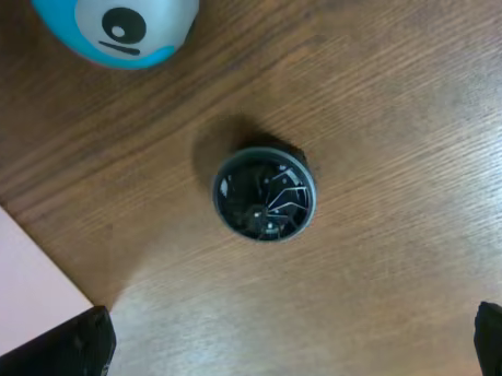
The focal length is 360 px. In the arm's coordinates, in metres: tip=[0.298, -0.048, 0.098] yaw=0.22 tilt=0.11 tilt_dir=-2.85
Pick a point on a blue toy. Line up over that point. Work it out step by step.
Blue toy: pixel (126, 33)
Going straight down, the gripper lands at: (304, 193)
Gap right in the picture ≈ -0.061 m
Gap up in the picture ≈ 0.070 m
Picture right, in the arm's axes = (cos(yaw), sin(yaw)) = (cos(0.22), sin(0.22)) = (0.976, 0.218)
Picture up, in the arm's axes = (-sin(yaw), cos(yaw)) = (-0.218, 0.976)
Move = gap right × picture right + gap up × picture up = -0.061 × (0.976, 0.218) + 0.070 × (-0.218, 0.976) = (-0.075, 0.055) m
New position = tip + move = (0.298, -0.048) + (-0.075, 0.055) = (0.223, 0.007) m
Distance to move = √((-0.075)² + 0.055²) = 0.093 m
Already lined up (within 0.02 m)? 0.093 ≥ 0.02, so no
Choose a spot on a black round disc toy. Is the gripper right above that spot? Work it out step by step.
Black round disc toy: pixel (264, 190)
Going straight down, the gripper lands at: (304, 193)
Gap right in the picture ≈ -0.019 m
Gap up in the picture ≈ 0.001 m
Picture right, in the arm's axes = (cos(yaw), sin(yaw)) = (cos(0.22), sin(0.22)) = (0.976, 0.218)
Picture up, in the arm's axes = (-sin(yaw), cos(yaw)) = (-0.218, 0.976)
Move = gap right × picture right + gap up × picture up = -0.019 × (0.976, 0.218) + 0.001 × (-0.218, 0.976) = (-0.019, -0.003) m
New position = tip + move = (0.298, -0.048) + (-0.019, -0.003) = (0.279, -0.051) m
Distance to move = √((-0.019)² + (-0.003)²) = 0.019 m
Lined up (within 0.02 m)? 0.019 < 0.02, so yes
